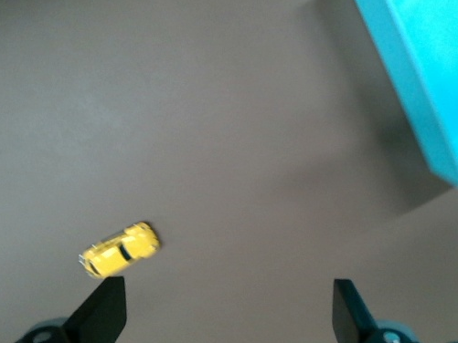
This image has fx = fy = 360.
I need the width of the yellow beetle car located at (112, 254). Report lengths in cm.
About 5.2 centimetres.
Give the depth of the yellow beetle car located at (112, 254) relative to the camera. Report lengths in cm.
Roughly 48.0 centimetres.
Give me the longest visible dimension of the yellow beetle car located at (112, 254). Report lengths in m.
It's about 0.112 metres long.
